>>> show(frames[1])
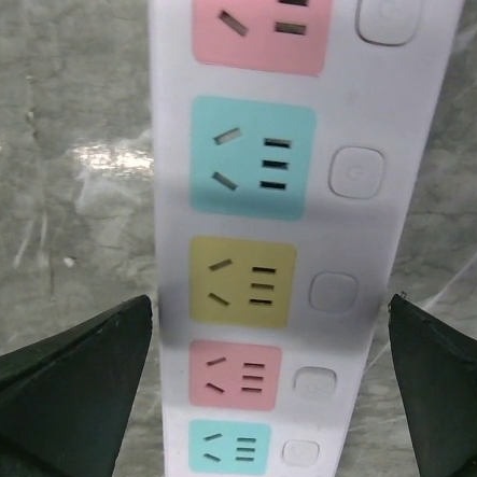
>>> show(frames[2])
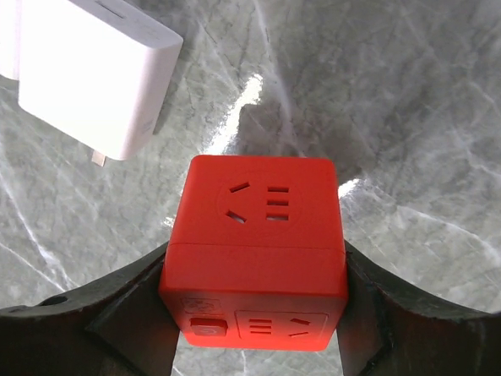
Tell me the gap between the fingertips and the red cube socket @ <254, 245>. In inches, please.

1.6

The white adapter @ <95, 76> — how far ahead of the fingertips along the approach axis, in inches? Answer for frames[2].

1.6

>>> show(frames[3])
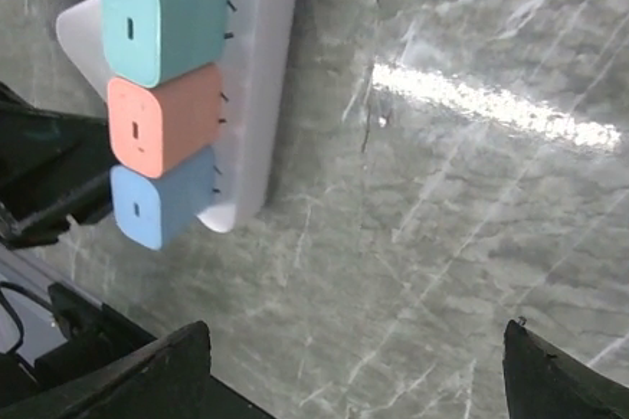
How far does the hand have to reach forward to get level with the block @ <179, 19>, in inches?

4.8

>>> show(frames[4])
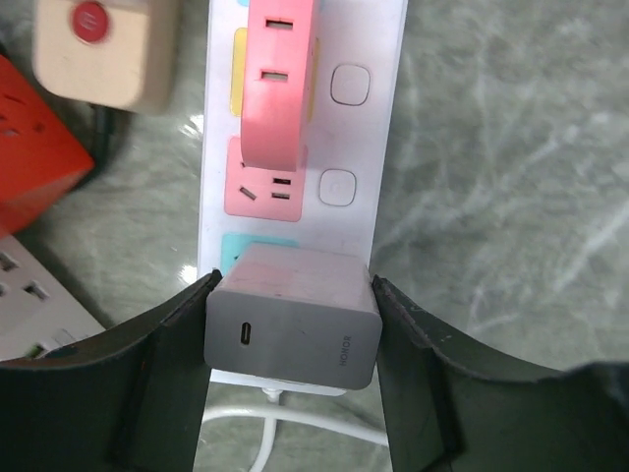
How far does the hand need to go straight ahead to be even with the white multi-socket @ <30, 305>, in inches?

0.3

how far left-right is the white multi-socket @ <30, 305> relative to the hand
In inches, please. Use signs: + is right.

-5.1

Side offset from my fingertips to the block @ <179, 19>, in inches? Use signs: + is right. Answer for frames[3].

-2.7

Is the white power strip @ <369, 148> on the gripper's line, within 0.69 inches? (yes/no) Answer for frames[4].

no

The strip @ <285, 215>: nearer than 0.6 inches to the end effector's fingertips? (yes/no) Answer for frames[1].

no

